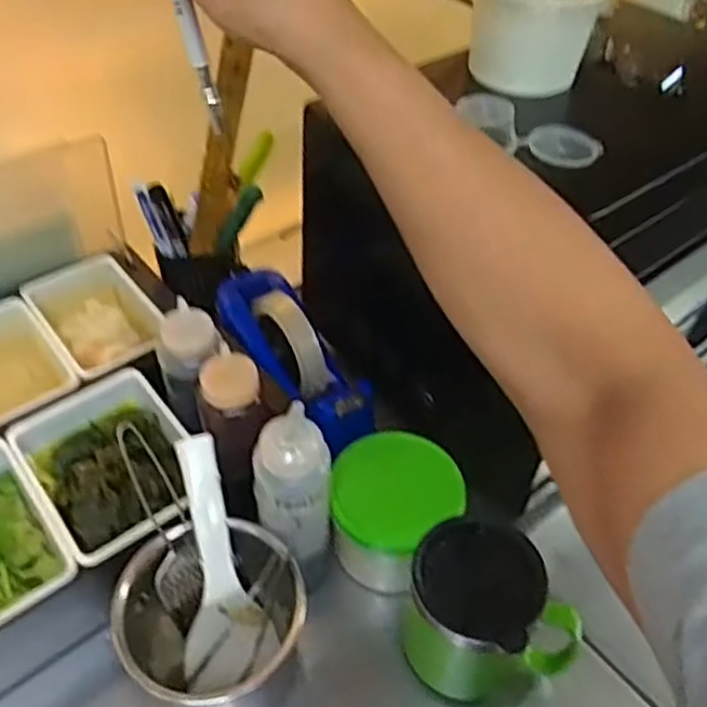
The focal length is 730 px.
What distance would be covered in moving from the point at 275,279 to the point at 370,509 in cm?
22.9

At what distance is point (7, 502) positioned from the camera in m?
0.542

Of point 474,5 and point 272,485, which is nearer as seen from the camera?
point 272,485

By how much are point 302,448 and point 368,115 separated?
22.4 cm

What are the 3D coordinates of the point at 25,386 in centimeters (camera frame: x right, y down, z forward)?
(-29.7, 3.0, 65.6)

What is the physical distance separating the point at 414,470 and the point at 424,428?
7.2 cm

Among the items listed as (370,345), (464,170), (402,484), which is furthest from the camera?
(370,345)

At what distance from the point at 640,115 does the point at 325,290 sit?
12.65 inches

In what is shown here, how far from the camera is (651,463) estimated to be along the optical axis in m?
0.270

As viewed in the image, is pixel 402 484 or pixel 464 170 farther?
pixel 402 484

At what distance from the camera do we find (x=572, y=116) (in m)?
0.646

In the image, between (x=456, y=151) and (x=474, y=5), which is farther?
(x=474, y=5)

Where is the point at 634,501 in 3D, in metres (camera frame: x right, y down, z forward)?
(0.101, 0.053, 0.267)

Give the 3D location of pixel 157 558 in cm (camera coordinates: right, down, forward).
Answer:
(-13.3, 13.8, 49.7)

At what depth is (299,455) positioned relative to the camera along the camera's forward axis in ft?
1.528

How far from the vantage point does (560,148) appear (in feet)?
1.763

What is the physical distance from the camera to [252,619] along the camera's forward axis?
0.494 meters

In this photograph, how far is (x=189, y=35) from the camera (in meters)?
0.384

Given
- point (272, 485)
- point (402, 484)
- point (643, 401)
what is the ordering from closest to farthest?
point (643, 401) → point (272, 485) → point (402, 484)

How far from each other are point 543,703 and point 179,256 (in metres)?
0.474

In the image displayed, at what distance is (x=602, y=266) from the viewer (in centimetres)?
30.6

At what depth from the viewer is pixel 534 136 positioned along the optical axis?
546 mm

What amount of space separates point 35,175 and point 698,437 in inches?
24.53
